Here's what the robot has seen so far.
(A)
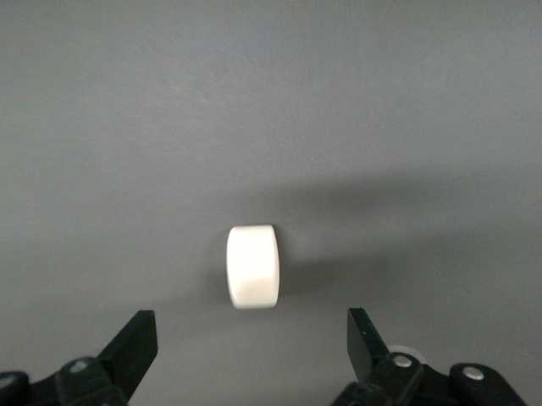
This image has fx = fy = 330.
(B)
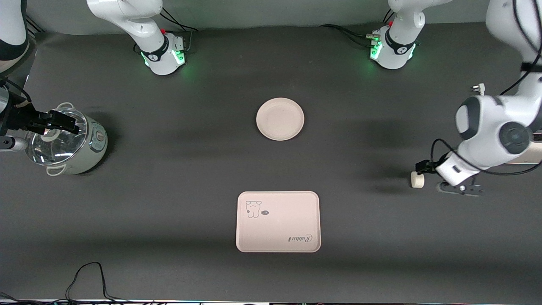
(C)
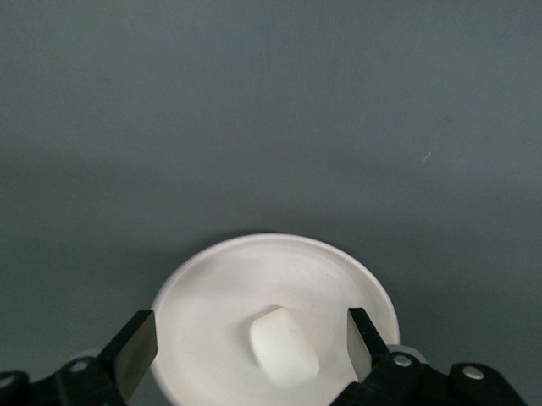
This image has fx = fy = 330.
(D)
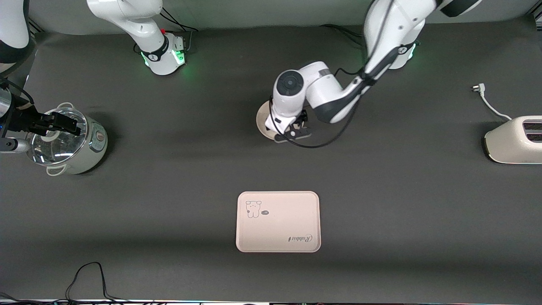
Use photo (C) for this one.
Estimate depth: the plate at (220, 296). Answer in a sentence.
I'd say 268 mm.

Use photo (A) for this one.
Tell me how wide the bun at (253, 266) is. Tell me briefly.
Around 37 mm, I'd say.

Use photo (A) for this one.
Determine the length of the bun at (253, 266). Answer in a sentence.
It's about 61 mm long.

